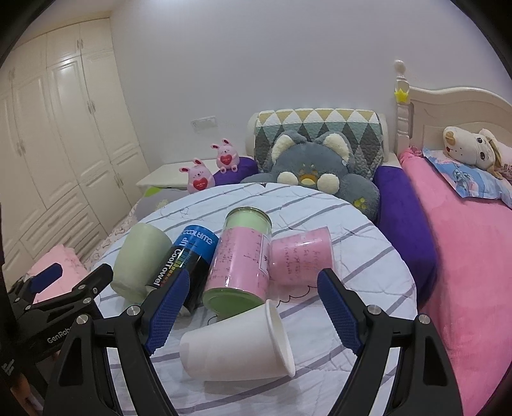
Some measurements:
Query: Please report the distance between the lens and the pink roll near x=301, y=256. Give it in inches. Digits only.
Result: 7.8
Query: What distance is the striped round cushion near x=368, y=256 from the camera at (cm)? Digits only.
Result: 23.0
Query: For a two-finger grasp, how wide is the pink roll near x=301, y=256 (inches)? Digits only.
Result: 2.6
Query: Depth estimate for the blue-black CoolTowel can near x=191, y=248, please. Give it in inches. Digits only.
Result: 9.1
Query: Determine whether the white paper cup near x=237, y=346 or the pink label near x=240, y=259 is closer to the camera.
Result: white paper cup
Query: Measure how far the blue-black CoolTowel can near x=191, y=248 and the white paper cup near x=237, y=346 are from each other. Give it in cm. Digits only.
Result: 13.7
